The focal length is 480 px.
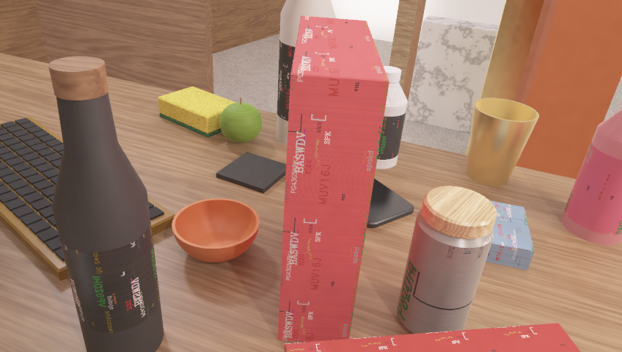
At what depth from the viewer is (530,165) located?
167.8 cm

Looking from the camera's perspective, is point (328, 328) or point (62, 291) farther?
point (62, 291)

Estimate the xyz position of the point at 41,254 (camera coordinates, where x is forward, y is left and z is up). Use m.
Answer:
(0.458, 0.257, -0.075)

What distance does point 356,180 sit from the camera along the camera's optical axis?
12.78 inches

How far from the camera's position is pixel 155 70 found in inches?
78.96

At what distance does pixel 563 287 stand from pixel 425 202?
0.223 metres

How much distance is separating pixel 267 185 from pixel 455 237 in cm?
29.8

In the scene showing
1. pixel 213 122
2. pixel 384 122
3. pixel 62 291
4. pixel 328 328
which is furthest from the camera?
pixel 213 122

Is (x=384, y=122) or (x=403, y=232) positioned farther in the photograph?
(x=384, y=122)

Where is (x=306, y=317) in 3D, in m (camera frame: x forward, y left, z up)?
(0.390, 0.003, -0.115)

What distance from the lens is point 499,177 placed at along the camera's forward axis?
65.0 cm

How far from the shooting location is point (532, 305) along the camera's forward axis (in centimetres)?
46.2

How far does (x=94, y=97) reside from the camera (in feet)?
0.921

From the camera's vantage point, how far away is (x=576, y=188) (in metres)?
0.564

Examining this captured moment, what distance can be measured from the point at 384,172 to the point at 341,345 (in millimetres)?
373

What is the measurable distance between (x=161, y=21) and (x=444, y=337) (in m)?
1.840

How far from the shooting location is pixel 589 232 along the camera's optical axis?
1.824ft

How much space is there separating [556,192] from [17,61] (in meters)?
1.010

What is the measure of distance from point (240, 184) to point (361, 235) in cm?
29.6

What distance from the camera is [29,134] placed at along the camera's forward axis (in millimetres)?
659

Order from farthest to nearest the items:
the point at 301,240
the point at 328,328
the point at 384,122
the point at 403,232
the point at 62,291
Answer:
the point at 384,122
the point at 403,232
the point at 62,291
the point at 328,328
the point at 301,240

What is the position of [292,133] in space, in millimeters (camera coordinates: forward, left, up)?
(308, 12, 27)
